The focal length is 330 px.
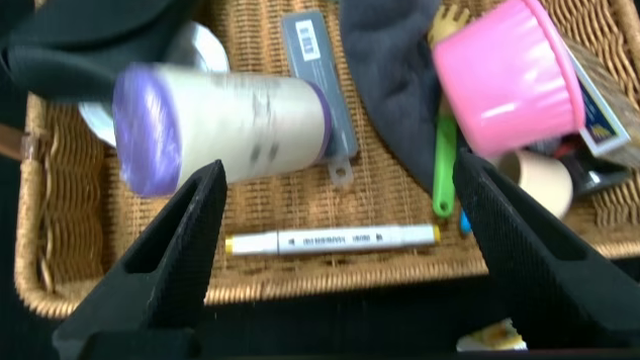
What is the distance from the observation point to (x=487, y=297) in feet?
0.824

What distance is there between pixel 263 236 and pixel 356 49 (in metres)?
0.141

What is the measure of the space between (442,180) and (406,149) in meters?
0.033

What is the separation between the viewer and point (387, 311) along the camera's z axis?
9.63 inches

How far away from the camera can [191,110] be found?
5.91 inches

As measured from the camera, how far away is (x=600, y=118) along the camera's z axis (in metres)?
0.185

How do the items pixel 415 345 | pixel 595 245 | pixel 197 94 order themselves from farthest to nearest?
pixel 415 345
pixel 595 245
pixel 197 94

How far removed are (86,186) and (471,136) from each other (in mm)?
250

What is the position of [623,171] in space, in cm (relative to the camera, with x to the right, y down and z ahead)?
(19.8, -0.6, 21.5)

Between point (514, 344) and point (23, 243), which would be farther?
point (514, 344)

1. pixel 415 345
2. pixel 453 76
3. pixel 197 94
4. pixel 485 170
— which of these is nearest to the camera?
pixel 485 170

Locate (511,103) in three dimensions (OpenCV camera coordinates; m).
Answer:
(0.101, -0.040, 0.173)

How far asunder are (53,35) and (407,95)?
0.214m

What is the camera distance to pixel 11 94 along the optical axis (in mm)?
259

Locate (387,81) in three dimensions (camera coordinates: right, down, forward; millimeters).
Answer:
(47, -69, 228)

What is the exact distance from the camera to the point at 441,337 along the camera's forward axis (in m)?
0.242

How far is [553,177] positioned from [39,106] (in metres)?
0.318

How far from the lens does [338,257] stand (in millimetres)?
232

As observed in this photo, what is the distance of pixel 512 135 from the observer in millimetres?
181

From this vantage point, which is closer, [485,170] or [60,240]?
[485,170]

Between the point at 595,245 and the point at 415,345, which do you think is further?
the point at 415,345

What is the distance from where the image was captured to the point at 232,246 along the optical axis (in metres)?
0.216

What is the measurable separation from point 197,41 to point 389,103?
0.142m
